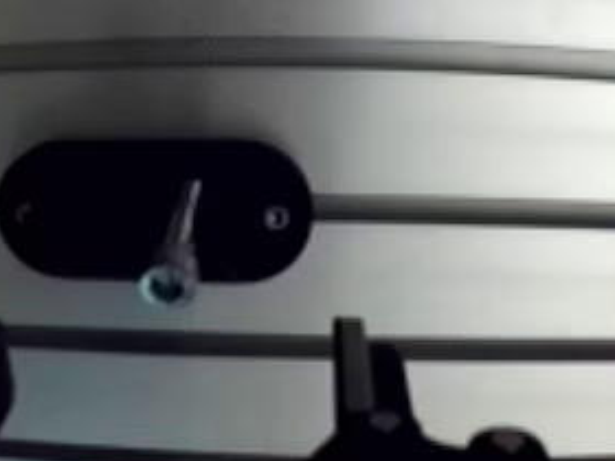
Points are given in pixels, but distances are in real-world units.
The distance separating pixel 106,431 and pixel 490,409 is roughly 14.2 cm.
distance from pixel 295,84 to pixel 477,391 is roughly 12.5 cm
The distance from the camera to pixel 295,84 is 25.9 cm.
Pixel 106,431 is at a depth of 30.2 cm.
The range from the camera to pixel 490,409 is 29.3 cm.
